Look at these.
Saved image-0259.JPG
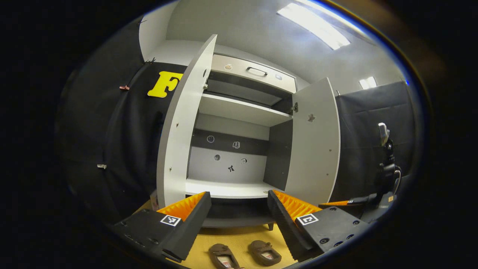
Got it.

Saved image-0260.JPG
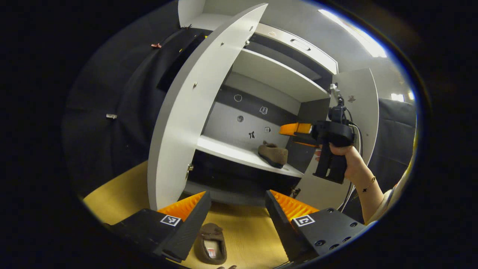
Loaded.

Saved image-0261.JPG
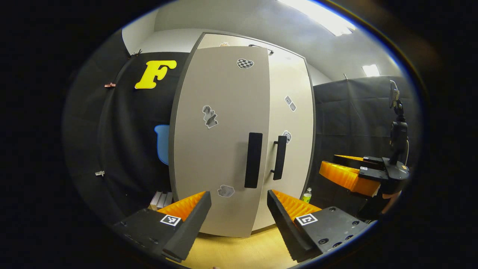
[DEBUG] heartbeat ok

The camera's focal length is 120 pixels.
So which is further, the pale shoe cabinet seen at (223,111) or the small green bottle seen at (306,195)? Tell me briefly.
Farther: the small green bottle

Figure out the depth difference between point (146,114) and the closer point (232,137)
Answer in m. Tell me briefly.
Roughly 0.373 m.

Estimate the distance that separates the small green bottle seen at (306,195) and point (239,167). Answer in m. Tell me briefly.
About 0.746 m, straight-line.

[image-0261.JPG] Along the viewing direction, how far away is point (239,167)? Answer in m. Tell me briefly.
I'd estimate 0.318 m.

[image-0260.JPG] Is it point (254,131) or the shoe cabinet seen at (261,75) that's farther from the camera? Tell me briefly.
Point (254,131) sits farther back.

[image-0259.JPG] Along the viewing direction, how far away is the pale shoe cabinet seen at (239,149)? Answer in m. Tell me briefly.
Its depth is about 0.739 m.

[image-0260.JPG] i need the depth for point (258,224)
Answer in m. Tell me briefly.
Close to 0.415 m.

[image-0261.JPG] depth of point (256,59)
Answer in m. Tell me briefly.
0.305 m.

